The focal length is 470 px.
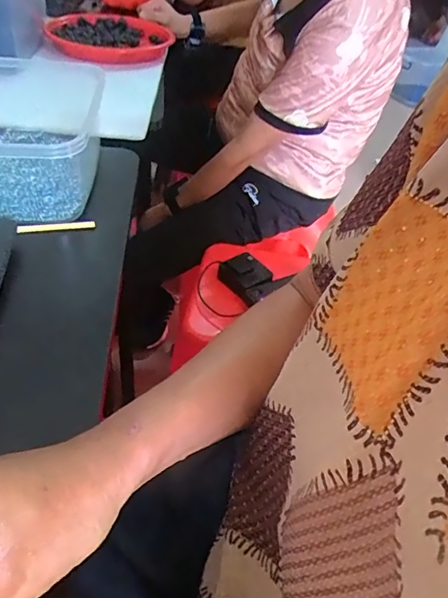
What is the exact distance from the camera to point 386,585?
19.1 cm

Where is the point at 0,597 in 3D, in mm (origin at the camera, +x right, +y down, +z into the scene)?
(-98, 132, 205)

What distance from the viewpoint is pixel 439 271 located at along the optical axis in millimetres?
208

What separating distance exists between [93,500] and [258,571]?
0.145 m

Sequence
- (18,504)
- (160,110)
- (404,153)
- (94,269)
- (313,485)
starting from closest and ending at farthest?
(18,504) < (313,485) < (404,153) < (94,269) < (160,110)

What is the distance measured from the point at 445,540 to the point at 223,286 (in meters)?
0.708

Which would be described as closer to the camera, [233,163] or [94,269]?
[94,269]

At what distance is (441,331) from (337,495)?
0.091 m

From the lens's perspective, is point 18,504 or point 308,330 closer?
point 18,504

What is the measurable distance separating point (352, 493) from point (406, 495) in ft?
0.093

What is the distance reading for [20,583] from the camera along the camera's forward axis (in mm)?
206

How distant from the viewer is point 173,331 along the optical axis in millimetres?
1433

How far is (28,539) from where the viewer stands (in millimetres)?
208

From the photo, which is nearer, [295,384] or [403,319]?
[403,319]

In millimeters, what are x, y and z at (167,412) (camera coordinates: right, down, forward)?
(-32, 64, 264)

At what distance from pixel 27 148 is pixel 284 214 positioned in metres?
0.683

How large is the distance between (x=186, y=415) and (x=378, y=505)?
114 mm

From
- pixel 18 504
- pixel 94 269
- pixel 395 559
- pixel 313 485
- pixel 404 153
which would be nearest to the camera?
pixel 395 559

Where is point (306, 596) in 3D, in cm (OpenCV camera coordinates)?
(4.0, 14.6, 23.1)

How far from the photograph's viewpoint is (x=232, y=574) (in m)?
0.316

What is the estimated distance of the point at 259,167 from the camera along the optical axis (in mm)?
961

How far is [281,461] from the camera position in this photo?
0.965ft

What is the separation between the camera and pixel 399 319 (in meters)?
0.214
